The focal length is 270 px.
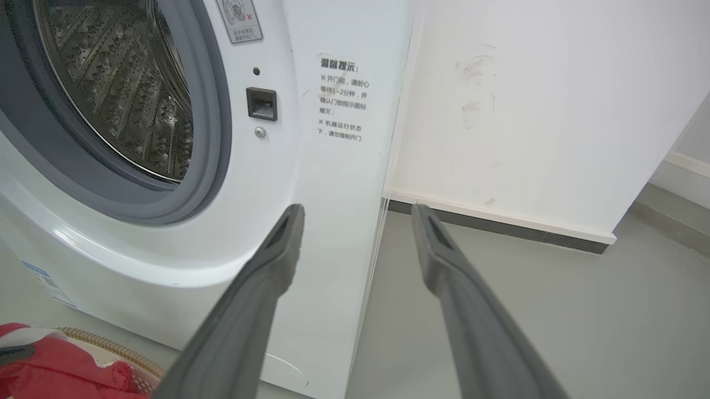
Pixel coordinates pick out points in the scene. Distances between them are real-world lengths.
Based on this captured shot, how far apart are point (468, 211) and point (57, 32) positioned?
0.969 meters

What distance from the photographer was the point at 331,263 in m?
0.246

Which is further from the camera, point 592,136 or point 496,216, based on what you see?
point 496,216

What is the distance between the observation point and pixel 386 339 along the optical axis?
1.800 ft

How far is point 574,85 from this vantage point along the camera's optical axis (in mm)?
617

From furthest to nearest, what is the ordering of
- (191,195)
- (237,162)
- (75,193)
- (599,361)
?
(599,361), (75,193), (191,195), (237,162)

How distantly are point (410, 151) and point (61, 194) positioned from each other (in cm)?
73.8

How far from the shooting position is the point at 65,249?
0.365 meters

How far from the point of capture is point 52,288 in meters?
0.478

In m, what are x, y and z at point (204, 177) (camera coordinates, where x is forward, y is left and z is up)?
(0.250, 0.138, 0.019)

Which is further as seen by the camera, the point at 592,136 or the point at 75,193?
the point at 592,136

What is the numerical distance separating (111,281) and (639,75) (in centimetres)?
109.0

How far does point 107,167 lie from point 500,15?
2.636 ft

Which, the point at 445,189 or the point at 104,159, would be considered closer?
the point at 104,159

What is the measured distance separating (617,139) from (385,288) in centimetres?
68.4

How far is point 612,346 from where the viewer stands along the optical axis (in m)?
0.561

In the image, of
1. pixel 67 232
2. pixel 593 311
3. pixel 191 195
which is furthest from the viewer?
pixel 593 311

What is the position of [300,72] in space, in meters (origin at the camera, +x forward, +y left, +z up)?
(0.162, 0.031, 0.076)

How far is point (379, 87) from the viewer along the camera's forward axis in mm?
157

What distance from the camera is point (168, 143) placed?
0.560m

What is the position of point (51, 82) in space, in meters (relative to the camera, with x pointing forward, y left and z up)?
(0.338, 0.403, 0.154)

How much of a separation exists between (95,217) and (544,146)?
924 mm

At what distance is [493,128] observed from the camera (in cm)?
71.4
